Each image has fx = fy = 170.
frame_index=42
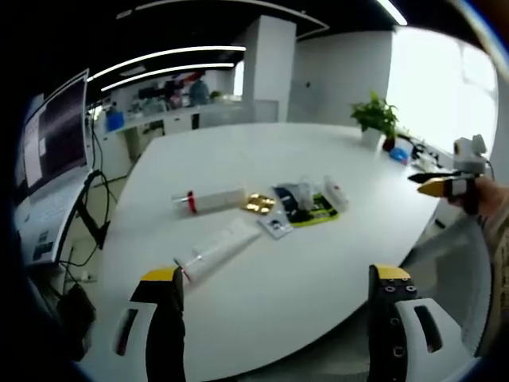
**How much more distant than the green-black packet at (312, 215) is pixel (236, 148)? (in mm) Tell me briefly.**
by 310 mm

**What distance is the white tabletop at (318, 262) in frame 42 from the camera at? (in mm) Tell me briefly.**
Roughly 255 mm from the viewpoint.

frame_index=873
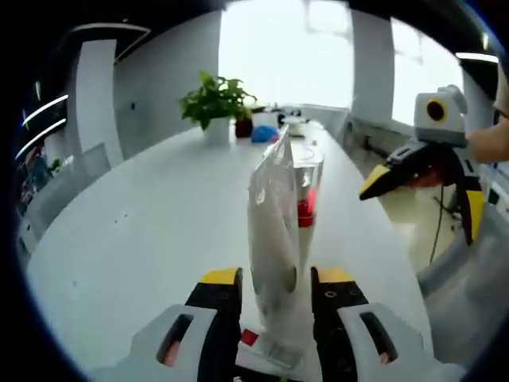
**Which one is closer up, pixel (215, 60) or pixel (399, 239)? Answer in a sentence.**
That's pixel (399, 239).

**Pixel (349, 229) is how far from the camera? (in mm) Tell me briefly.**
Depth: 270 mm.

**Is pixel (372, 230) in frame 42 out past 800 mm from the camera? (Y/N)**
N

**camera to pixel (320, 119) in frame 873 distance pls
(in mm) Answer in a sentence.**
I'd estimate 1815 mm.

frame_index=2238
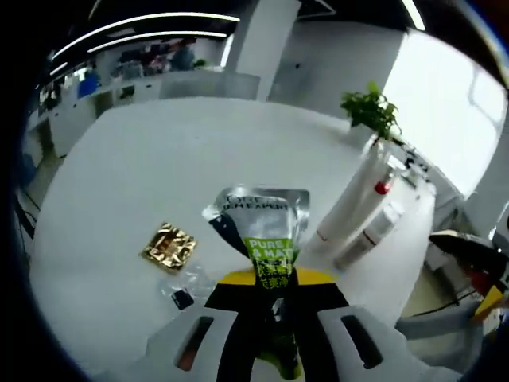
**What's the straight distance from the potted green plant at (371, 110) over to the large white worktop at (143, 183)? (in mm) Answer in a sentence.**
My estimate is 979 mm.

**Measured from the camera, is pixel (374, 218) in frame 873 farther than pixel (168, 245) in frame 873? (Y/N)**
Y

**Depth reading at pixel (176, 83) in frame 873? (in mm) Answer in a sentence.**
It's roughly 1712 mm from the lens.

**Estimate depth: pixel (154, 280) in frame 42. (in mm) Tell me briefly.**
Close to 73 mm.

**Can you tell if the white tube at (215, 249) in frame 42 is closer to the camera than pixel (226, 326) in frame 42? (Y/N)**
N

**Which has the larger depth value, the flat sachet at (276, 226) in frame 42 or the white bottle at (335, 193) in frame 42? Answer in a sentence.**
The farther one is the white bottle.

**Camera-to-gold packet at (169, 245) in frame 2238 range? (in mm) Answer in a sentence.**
It's 188 mm away.

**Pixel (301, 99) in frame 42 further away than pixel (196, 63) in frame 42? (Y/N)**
N

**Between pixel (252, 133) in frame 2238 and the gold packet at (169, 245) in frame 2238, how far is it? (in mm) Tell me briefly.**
About 432 mm apart.

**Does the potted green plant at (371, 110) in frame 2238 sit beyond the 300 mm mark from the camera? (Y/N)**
Y

